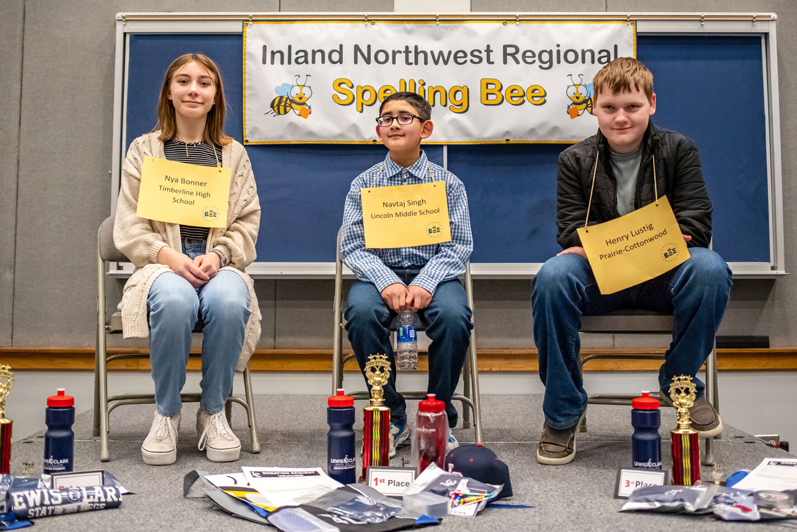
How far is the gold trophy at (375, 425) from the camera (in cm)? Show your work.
Endpoints: (369, 356), (365, 480)
Actual size ≈ 30.3 cm
Size in pixels = √((369 - 365)² + (480 - 356)²) = 124 px
Focal length ≈ 620 px
Distance from the camera = focal length × actual size / size in pixels = 620 × 30.3 / 124 = 151.5 cm
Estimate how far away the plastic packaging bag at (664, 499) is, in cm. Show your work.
Endpoints: (620, 510), (720, 487)
Actual size ≈ 22.0 cm
Size in pixels = √((720 - 620)² + (510 - 487)²) = 103 px
Distance from the camera = focal length × actual size / size in pixels = 620 × 22.0 / 103 = 132.4 cm
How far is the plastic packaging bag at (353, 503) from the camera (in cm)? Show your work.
Endpoints: (306, 503), (401, 509)
Actual size ≈ 19.9 cm
Size in pixels = √((401 - 306)² + (509 - 503)²) = 95 px
Distance from the camera = focal length × actual size / size in pixels = 620 × 19.9 / 95 = 129.9 cm
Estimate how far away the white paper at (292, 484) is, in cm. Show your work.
Endpoints: (249, 484), (343, 485)
Actual size ≈ 22.3 cm
Size in pixels = √((343 - 249)² + (485 - 484)²) = 94 px
Distance from the camera = focal length × actual size / size in pixels = 620 × 22.3 / 94 = 147.1 cm
